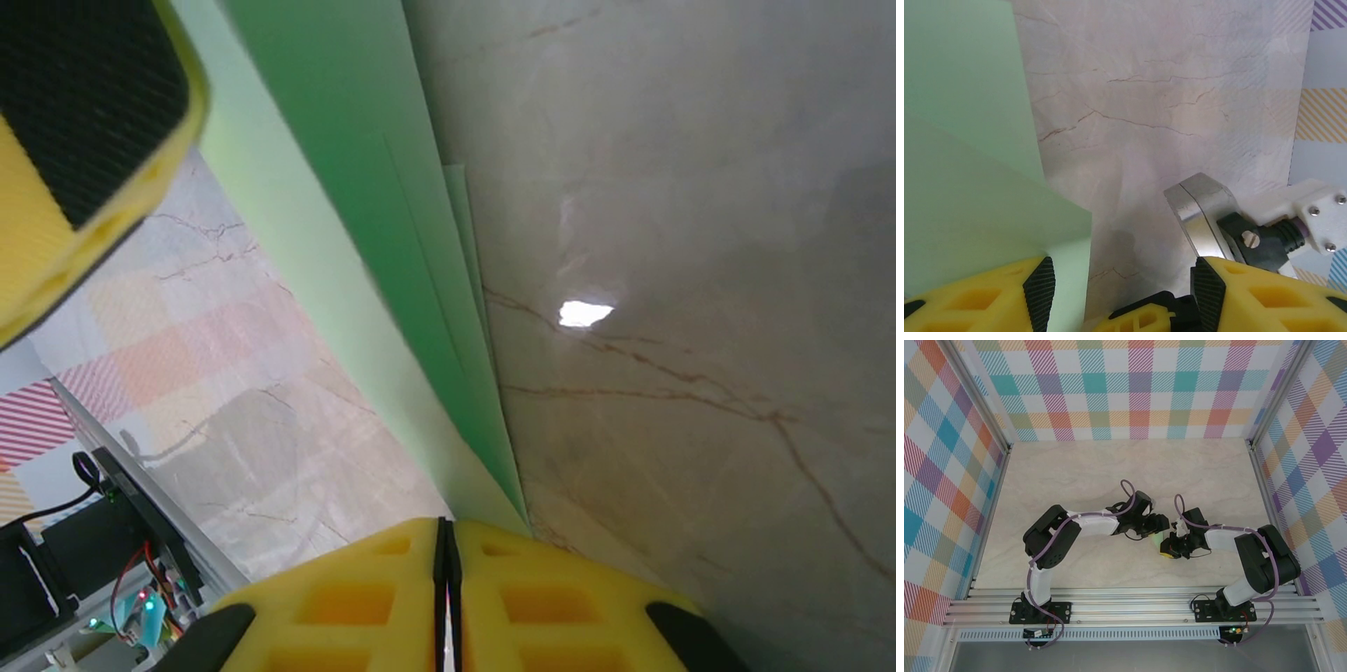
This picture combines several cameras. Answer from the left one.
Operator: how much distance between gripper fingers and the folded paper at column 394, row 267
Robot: 5 centimeters
